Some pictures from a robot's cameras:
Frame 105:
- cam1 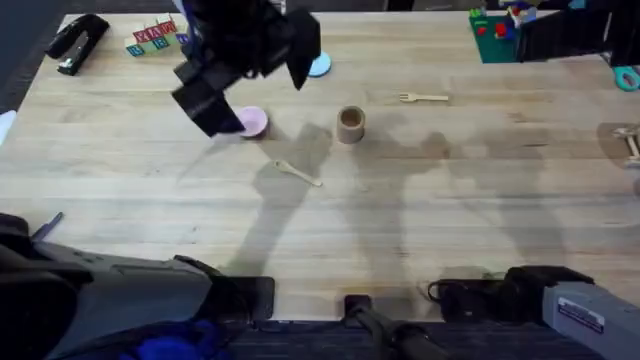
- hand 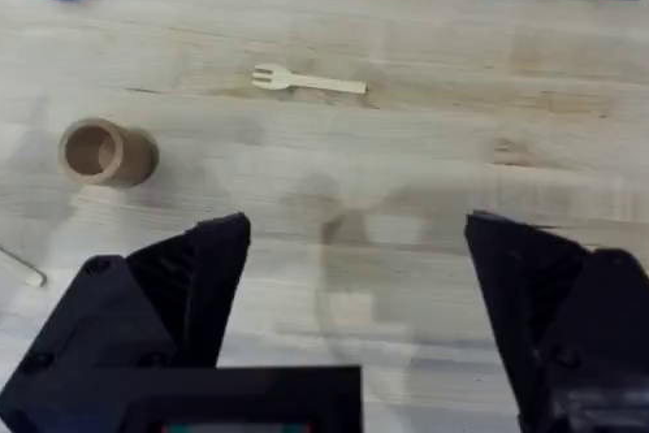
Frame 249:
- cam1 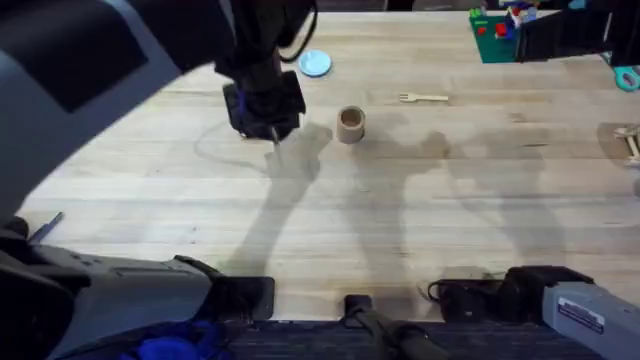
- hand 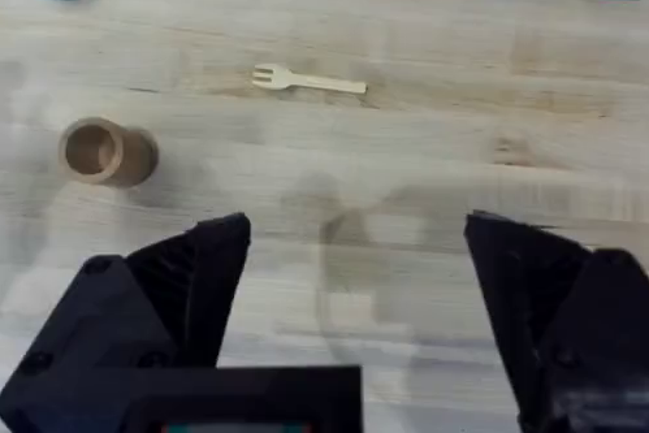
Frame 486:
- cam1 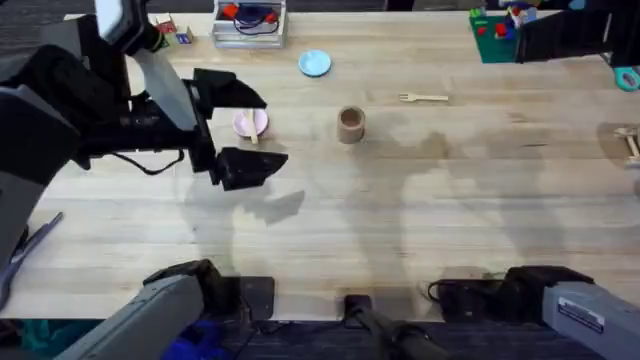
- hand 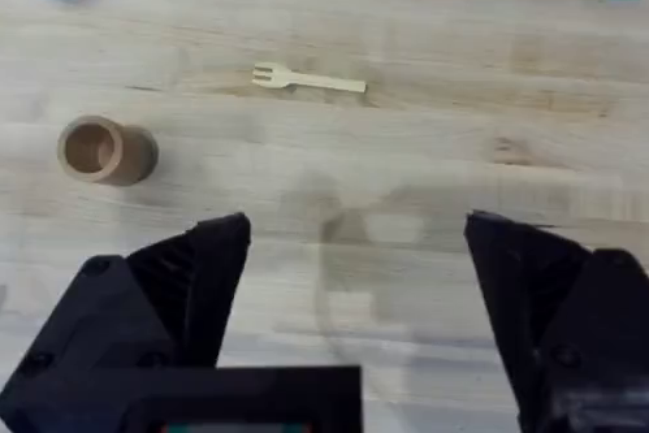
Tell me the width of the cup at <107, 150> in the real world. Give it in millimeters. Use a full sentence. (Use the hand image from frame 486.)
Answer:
The width across the cup at <107, 150> works out to 55 millimeters.
